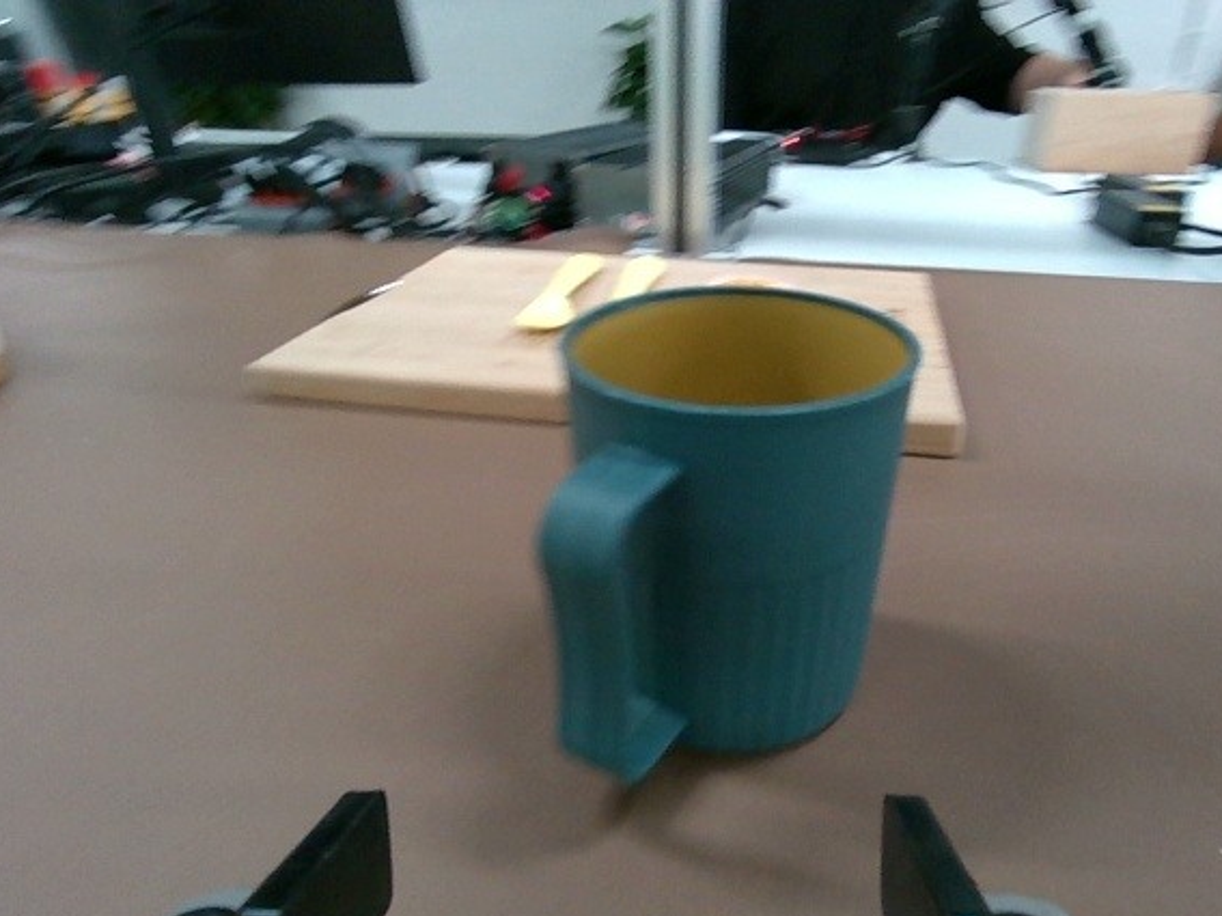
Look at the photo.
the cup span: 4.7 in
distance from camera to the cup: 6.7 in
